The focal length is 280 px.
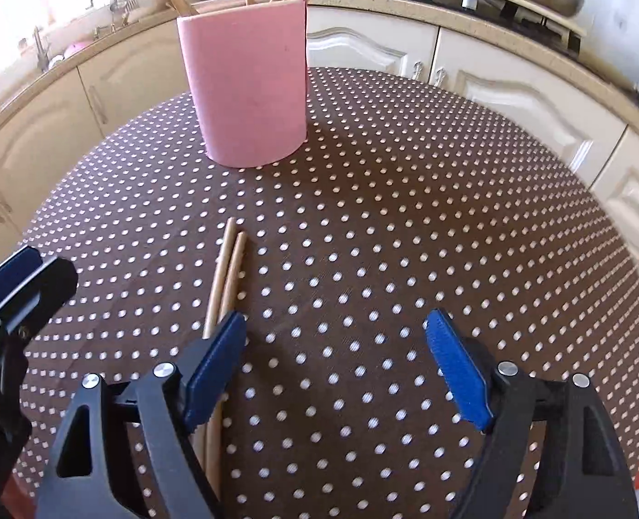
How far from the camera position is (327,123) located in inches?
8.59

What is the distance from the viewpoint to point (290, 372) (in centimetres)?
11.4

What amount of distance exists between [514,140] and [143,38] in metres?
0.99

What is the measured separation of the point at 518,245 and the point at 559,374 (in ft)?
0.28

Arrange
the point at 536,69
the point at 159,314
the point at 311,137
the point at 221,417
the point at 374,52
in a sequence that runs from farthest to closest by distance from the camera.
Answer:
the point at 374,52
the point at 536,69
the point at 311,137
the point at 159,314
the point at 221,417

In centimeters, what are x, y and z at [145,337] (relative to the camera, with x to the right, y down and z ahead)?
(-8.7, 4.0, 11.9)

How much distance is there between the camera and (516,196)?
173 millimetres

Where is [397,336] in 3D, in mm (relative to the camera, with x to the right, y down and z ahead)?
(35, 36, 123)

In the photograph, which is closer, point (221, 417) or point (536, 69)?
point (221, 417)

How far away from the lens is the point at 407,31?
0.39 metres

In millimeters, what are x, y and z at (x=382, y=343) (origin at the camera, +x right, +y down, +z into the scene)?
(28, 38, 121)

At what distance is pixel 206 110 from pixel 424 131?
0.575 ft

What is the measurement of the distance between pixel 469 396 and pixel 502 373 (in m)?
0.01

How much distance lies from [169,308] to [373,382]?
0.339ft

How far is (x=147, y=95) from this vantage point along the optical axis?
2.265 feet

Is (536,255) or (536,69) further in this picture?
(536,69)

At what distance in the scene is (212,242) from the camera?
0.493 ft

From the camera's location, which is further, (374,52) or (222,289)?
(374,52)

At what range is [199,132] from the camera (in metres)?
0.21

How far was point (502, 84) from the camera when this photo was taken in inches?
14.18

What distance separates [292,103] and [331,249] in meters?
0.10

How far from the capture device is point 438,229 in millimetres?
156

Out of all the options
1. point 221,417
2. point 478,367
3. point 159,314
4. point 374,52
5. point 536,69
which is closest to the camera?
point 478,367
